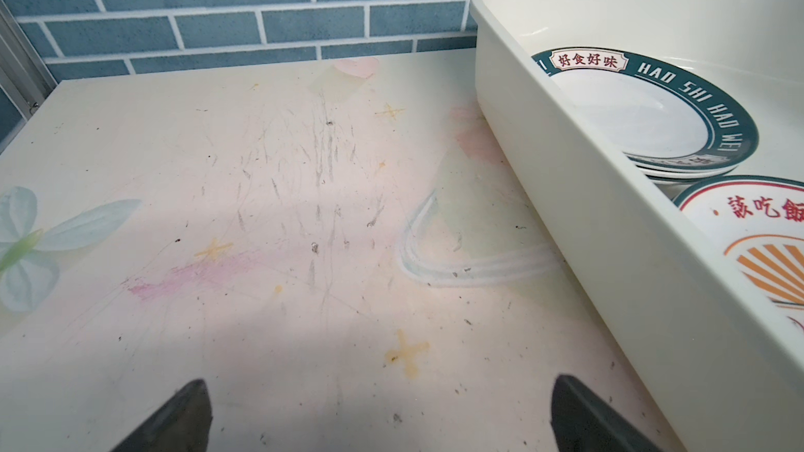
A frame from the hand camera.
What left-right and up-down translation of the end effector aligns it with the cream plastic bin located at (x=761, y=406), leaving depth alone?
(A) right: 120 mm and down: 16 mm (B) left: 120 mm and down: 16 mm
(A) right: 120 mm and down: 16 mm
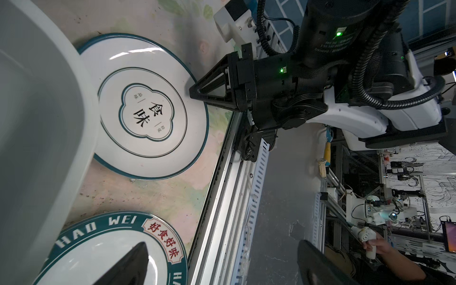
What left-right and up-down translation of the end effector aligns it with the plate beneath located at (x=152, y=135), leaving depth alone?
(A) left: 97 mm and up: 9 mm (B) right: 97 mm and up: 9 mm
(A) left: 97 mm and up: 9 mm
